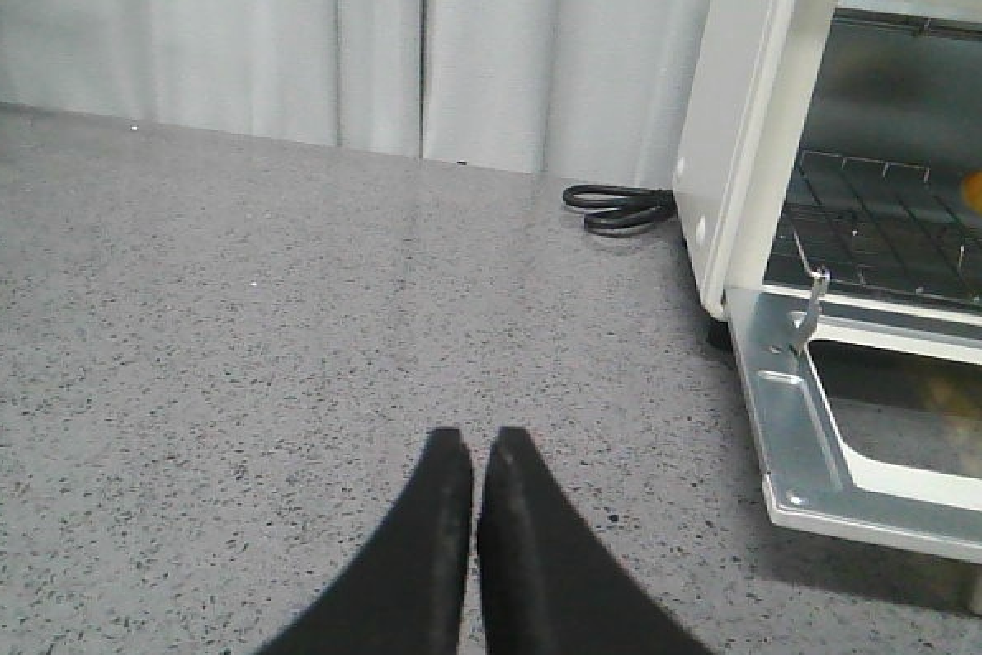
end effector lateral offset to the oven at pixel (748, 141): right by 125 mm
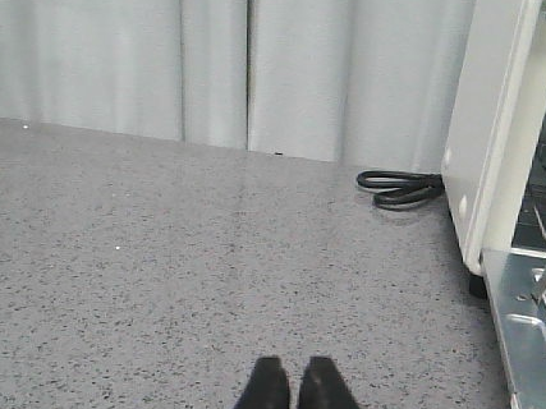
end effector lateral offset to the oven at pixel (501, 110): right by 124 mm
